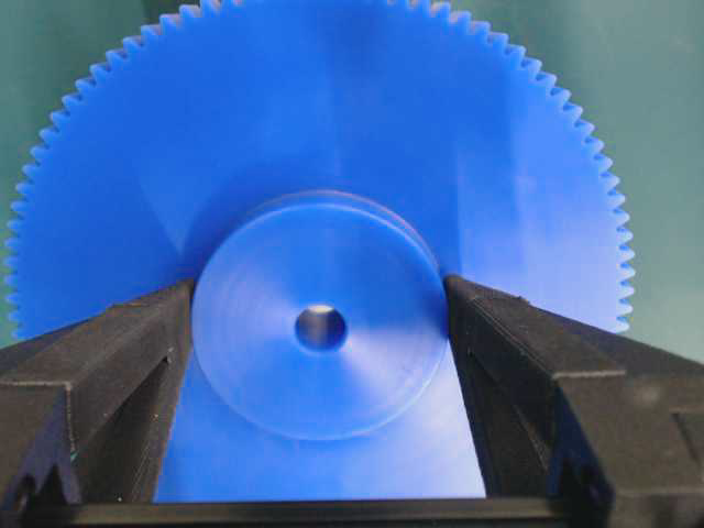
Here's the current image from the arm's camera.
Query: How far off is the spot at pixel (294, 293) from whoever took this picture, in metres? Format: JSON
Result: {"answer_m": 0.142}
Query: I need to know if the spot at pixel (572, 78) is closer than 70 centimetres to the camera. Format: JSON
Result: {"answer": true}
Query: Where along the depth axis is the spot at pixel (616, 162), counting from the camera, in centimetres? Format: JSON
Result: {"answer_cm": 29.1}
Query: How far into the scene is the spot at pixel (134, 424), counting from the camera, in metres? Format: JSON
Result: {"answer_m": 0.134}
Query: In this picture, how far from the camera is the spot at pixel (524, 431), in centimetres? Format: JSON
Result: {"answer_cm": 12.7}
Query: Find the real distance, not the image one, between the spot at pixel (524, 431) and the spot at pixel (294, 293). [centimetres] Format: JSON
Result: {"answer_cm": 5.2}
